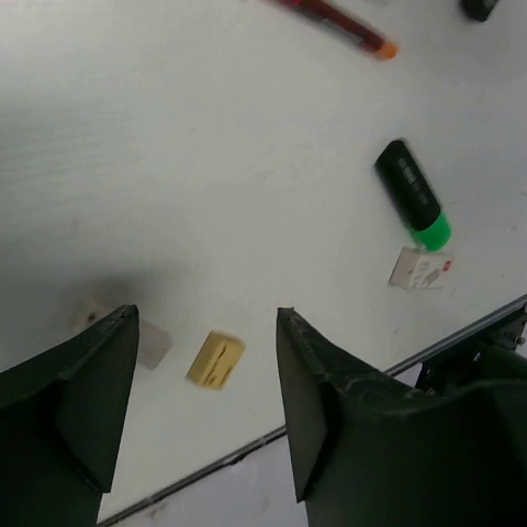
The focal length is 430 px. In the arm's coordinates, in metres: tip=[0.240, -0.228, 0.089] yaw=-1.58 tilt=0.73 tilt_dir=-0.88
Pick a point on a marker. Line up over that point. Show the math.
Marker: pixel (413, 197)
Spot straight below the gripper: (122, 246)
Gap right in the picture ≈ 0.200 m
Gap up in the picture ≈ -0.003 m
Picture right, in the arm's axes = (cos(yaw), sin(yaw)) = (cos(-1.58), sin(-1.58)) = (-0.009, -1.000)
Picture up, in the arm's axes = (-sin(yaw), cos(yaw)) = (1.000, -0.009)
Move = gap right × picture right + gap up × picture up = 0.200 × (-0.009, -1.000) + (-0.003) × (1.000, -0.009) = (-0.005, -0.200) m
Goal = tip + move = (0.240, -0.228) + (-0.005, -0.200) = (0.235, -0.428) m
Length of the move = √((-0.005)² + (-0.200)²) = 0.200 m
Lined up before moving (within 0.02 m)? 0.200 ≥ 0.02, so no
